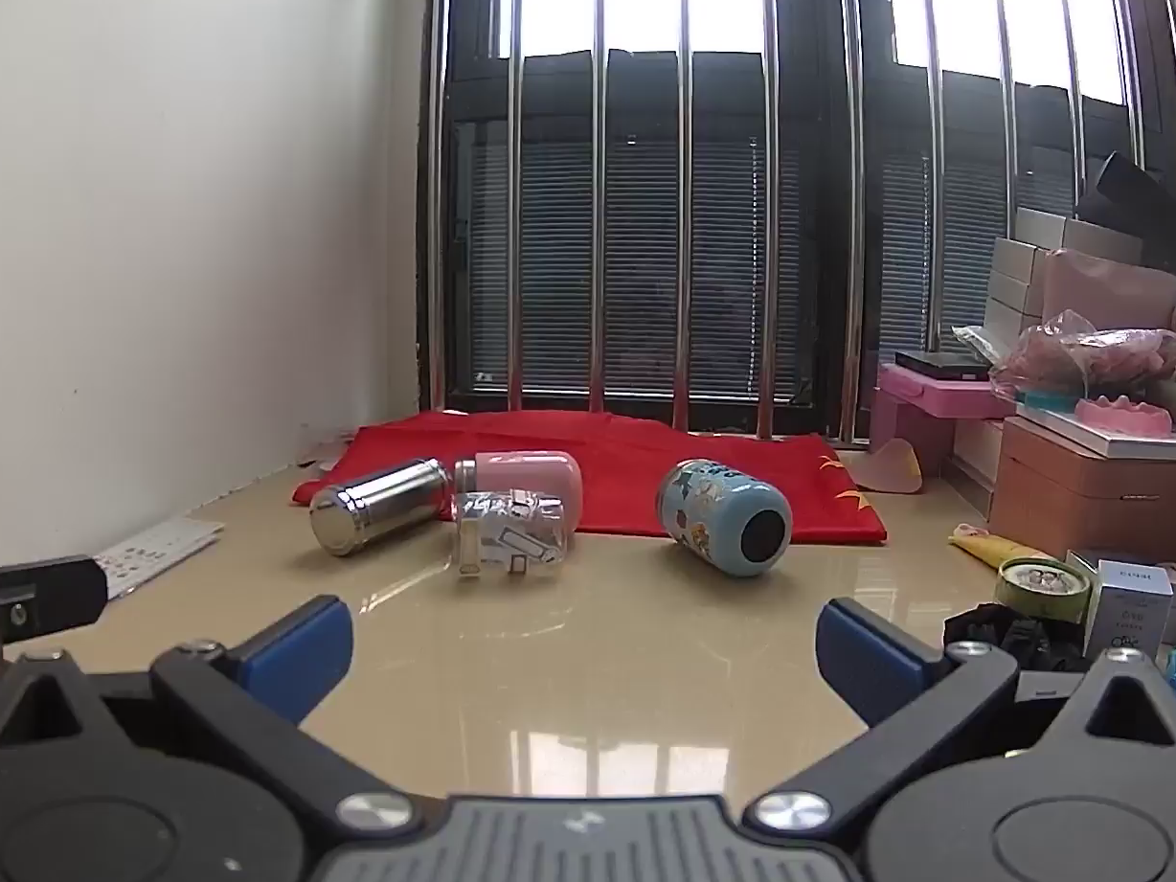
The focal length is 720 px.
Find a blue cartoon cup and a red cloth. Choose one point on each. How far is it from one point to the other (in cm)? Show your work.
Blue cartoon cup: pixel (725, 514), depth ≈ 56.4 cm
Red cloth: pixel (623, 459), depth ≈ 85.7 cm
Difference in the image plane ≈ 7.5 cm
Depth difference = 85.7 − 56.4 = 29.3 cm
Straight-line distance = √(difference in the image plane² + depth difference²) = √(7.5² + 29.3²) = 30.2 cm
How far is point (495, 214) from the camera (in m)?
1.15
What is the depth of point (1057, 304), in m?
0.73
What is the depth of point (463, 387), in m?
1.21
